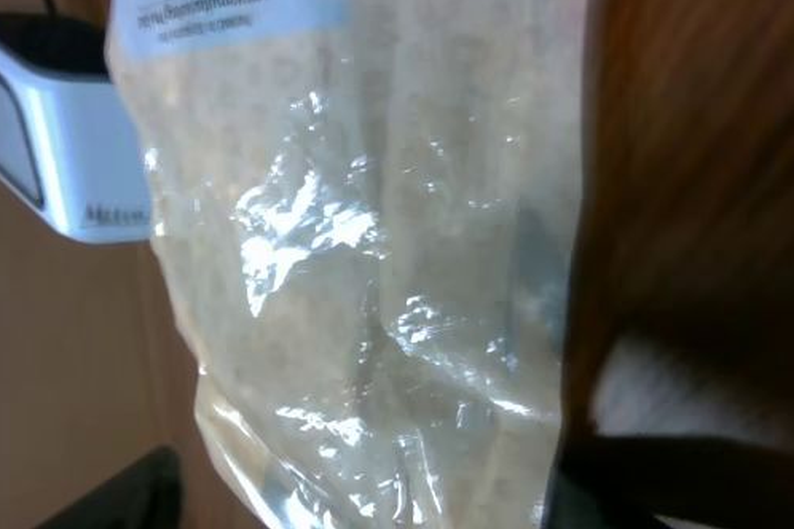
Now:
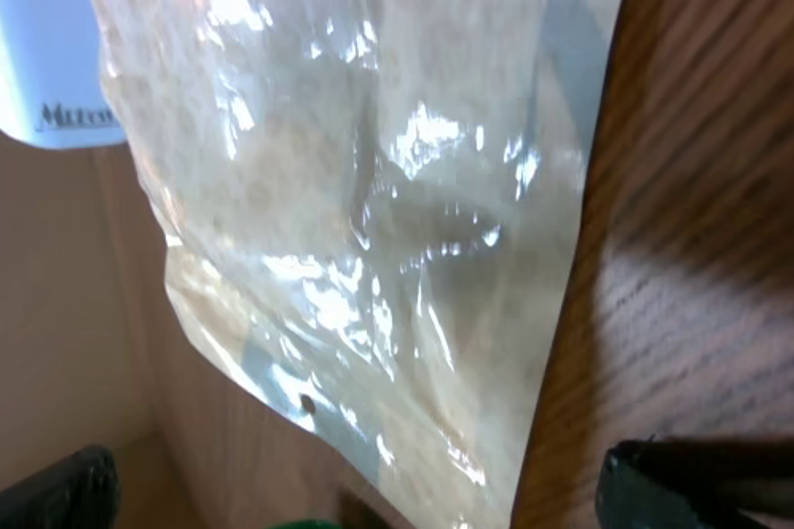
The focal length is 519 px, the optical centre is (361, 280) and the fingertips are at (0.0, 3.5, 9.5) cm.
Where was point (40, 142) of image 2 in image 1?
[82, 237]
